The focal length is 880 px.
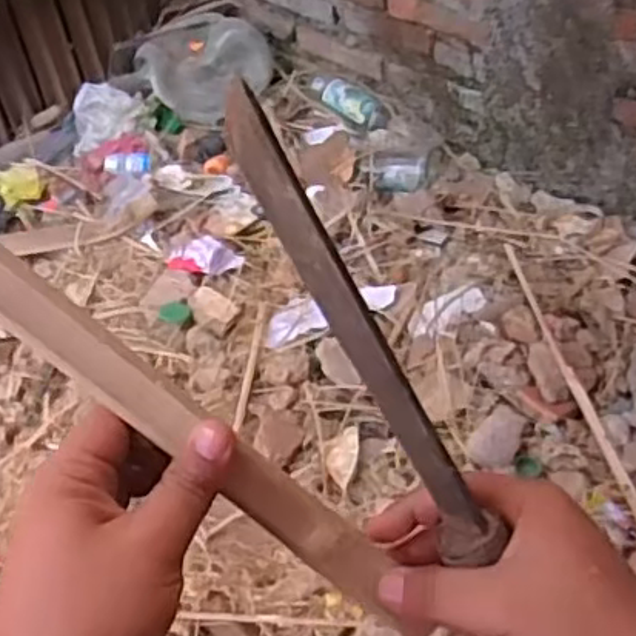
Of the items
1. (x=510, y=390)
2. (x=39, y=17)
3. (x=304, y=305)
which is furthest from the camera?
(x=39, y=17)

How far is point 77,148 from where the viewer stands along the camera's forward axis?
1542 millimetres

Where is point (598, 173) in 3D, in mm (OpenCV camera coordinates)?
(416, -215, 1279)

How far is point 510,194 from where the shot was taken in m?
1.35

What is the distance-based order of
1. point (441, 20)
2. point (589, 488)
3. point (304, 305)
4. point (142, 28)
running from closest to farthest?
point (589, 488), point (304, 305), point (441, 20), point (142, 28)

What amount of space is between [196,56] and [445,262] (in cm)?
66.6

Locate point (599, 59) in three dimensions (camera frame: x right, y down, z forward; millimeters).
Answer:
(386, -354, 1172)

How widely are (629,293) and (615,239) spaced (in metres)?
0.10

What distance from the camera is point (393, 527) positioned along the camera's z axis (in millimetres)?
418

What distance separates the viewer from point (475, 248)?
4.126 feet

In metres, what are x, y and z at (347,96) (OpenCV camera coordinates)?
(0.051, -0.385, 1.503)

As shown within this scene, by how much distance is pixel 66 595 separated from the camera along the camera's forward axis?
0.32 meters

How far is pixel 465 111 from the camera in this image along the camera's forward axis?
1.38 metres

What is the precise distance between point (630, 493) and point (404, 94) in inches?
31.73

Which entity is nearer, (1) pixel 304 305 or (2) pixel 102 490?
(2) pixel 102 490

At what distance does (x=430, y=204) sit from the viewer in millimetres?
1339

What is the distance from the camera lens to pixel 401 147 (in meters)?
1.44

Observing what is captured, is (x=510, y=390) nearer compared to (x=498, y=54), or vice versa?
(x=510, y=390)

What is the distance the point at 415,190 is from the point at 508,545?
3.405 feet

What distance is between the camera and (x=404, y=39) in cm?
141.1

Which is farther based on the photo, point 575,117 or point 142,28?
point 142,28

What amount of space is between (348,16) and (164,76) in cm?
35.0

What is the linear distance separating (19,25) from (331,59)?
541 millimetres
